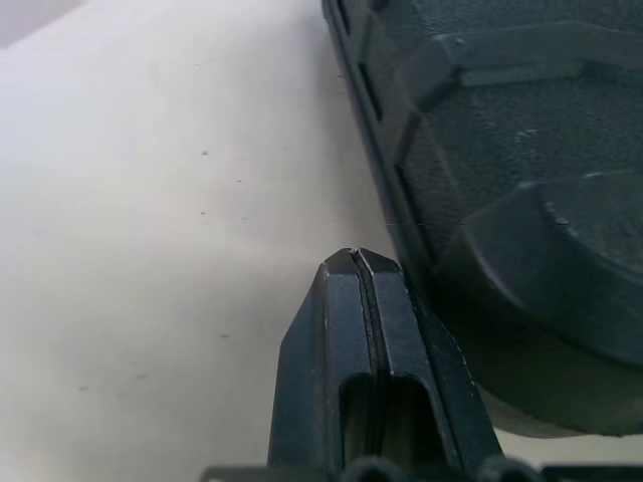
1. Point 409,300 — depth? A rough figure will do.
about 7 cm
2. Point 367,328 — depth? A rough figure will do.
about 6 cm
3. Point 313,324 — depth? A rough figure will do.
about 7 cm
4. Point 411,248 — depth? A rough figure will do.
about 9 cm
